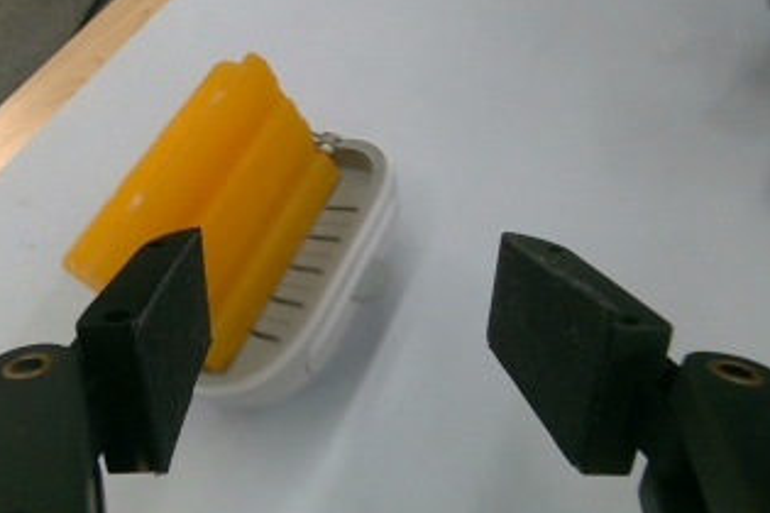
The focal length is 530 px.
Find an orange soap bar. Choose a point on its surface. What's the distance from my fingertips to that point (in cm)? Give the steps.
Where the fingertips would meet: pixel (339, 260), depth ≈ 10.8 cm
Orange soap bar: pixel (233, 177), depth ≈ 20.1 cm
Ahead = object depth − fingertip depth = 20.1 − 10.8 = 9.3 cm
Right of the fingertips ≈ -3.6 cm
Down from the fingertips ≈ -3.6 cm
Total distance = √(ahead² + right² + down²) = √(9.3² + (-3.6)² + (-3.6)²) = 10.6 cm
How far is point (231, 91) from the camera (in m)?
0.20
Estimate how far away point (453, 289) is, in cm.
25.6
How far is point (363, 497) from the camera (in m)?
0.22
